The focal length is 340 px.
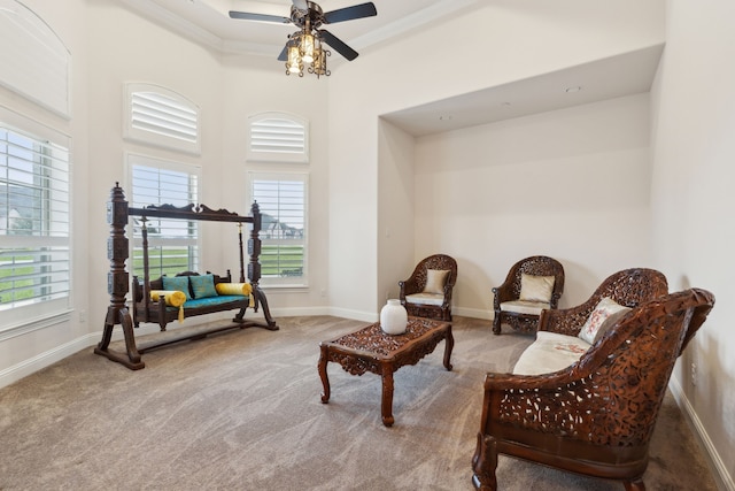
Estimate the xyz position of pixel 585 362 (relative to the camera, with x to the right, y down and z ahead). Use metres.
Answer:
(0.93, 0.50, 1.46)

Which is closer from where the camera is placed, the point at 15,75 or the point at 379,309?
the point at 15,75

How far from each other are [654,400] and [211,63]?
6039 millimetres

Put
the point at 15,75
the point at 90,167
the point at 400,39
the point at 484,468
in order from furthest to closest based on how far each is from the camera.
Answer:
the point at 400,39 > the point at 90,167 > the point at 15,75 > the point at 484,468

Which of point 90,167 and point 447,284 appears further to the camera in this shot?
point 447,284

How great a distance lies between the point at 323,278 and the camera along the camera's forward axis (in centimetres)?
555

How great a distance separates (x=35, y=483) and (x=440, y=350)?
3.23m

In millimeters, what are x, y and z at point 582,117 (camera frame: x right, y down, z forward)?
(2844, -1684, 4531)

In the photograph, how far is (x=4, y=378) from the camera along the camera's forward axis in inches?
113

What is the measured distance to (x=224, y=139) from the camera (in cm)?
519

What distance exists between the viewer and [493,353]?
3.74 meters

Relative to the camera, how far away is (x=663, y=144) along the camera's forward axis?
10.7 feet

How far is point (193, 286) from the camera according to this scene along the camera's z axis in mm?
4270

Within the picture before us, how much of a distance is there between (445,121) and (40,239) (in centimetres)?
499

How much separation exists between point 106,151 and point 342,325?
144 inches

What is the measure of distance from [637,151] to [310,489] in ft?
16.3

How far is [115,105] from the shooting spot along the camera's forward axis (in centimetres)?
412

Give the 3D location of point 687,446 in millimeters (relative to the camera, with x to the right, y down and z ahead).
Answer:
(1910, 1200, 2049)

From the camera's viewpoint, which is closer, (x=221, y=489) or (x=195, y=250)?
(x=221, y=489)

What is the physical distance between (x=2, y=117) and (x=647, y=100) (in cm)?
656

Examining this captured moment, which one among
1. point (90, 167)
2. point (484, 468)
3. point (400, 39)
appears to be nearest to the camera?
point (484, 468)

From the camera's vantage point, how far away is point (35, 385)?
9.52 ft

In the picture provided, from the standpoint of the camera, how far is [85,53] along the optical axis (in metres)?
3.84
